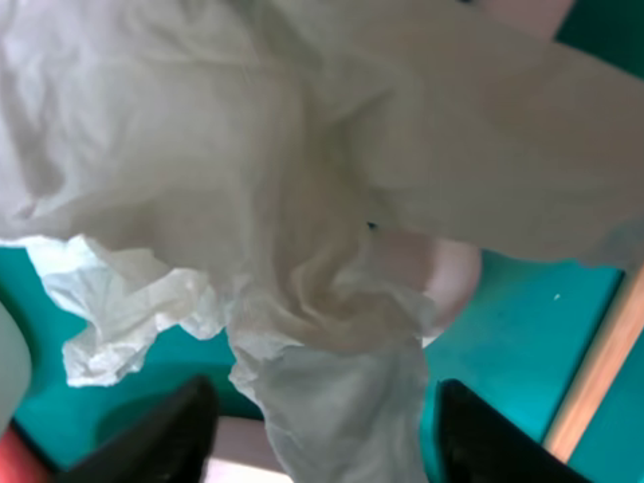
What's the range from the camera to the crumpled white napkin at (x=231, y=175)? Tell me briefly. Somewhere near 5.8 cm.
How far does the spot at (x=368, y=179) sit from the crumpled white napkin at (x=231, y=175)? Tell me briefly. Approximately 1.8 cm.
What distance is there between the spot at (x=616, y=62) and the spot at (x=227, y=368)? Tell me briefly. I get 12.8 cm.
